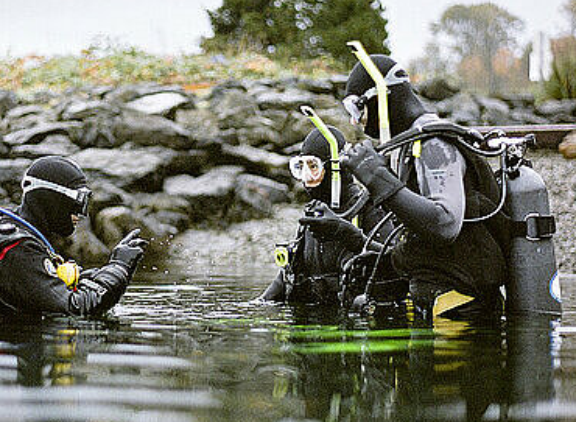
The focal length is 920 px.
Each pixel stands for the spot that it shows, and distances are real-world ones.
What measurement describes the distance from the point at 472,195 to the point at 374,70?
2.62ft

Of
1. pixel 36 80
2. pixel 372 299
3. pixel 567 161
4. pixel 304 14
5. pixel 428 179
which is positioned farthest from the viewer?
pixel 304 14

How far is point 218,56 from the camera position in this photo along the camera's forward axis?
19.2 m

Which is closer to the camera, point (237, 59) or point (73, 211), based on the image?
point (73, 211)

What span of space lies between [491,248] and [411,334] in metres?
0.67

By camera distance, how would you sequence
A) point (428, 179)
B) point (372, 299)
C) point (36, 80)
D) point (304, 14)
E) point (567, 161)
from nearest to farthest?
point (428, 179) < point (372, 299) < point (567, 161) < point (36, 80) < point (304, 14)

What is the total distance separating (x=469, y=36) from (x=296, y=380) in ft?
89.7

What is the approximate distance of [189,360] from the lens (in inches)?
134

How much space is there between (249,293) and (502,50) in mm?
23810

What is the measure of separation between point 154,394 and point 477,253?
2.29 m

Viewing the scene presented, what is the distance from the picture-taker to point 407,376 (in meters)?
3.06

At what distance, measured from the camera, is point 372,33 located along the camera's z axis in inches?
820

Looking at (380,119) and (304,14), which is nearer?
(380,119)

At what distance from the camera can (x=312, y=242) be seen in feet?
19.1

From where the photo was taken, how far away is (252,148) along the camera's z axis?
13.9 m

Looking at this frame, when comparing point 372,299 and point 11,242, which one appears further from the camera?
point 372,299

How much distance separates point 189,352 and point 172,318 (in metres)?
1.39

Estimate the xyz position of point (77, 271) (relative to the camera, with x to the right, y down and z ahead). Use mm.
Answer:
(-1087, 314, 4684)

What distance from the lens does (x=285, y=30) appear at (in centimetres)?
2193

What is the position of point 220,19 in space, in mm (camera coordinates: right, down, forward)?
(-1684, -4774, 22708)

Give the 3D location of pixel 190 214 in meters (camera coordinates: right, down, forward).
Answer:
(-1.35, 0.04, 12.69)

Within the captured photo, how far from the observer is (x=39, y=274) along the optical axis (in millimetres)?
4472

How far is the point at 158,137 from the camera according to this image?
44.3 ft
